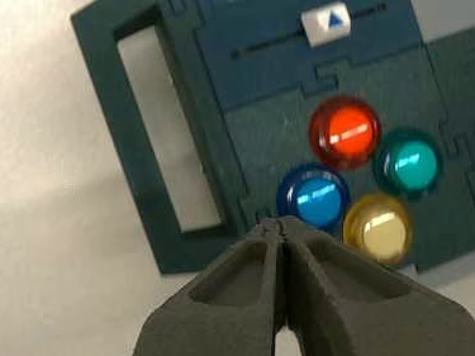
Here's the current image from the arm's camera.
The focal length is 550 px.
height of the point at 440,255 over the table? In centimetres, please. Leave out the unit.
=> 8.5
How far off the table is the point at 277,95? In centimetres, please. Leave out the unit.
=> 8.5
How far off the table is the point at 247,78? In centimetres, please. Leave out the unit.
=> 8.5
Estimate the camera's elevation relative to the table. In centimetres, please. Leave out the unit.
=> 32.1
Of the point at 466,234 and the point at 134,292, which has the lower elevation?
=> point at 134,292
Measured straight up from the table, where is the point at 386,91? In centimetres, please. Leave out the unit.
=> 8.5
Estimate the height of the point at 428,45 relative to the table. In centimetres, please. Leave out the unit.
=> 8.5
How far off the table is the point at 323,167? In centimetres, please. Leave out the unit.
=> 8.6
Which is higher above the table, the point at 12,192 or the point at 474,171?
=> point at 474,171
